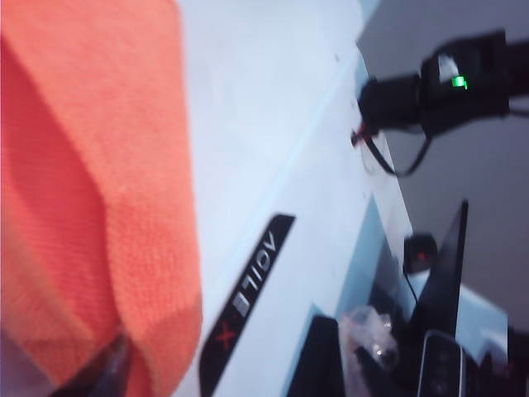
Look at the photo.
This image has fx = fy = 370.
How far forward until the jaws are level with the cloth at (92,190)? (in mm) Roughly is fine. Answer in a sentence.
The remaining forward travel before the fingers are even with the cloth at (92,190) is 41 mm.
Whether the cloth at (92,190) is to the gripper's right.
No.
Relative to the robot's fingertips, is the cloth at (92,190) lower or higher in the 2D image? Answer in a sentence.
In the 2D image, the cloth at (92,190) appears higher than the robot's fingertips.
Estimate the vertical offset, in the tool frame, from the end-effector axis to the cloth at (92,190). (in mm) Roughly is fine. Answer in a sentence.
For the arm to point straight at the cloth at (92,190), its up/down shift in the gripper's own frame is 24 mm up.
